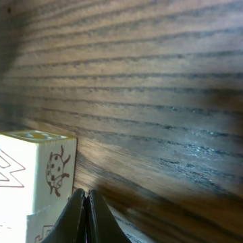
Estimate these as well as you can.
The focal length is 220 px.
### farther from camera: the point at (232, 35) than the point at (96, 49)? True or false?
false

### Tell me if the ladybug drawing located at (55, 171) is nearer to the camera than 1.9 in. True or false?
false

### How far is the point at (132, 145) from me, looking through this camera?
The depth is 3.8 in.

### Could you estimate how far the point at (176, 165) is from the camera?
That's 3.5 in.

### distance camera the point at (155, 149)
It's roughly 3.6 in from the lens.

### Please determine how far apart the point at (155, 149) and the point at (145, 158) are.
Just about 0.2 in.

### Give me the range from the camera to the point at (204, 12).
It's about 3.3 in away.

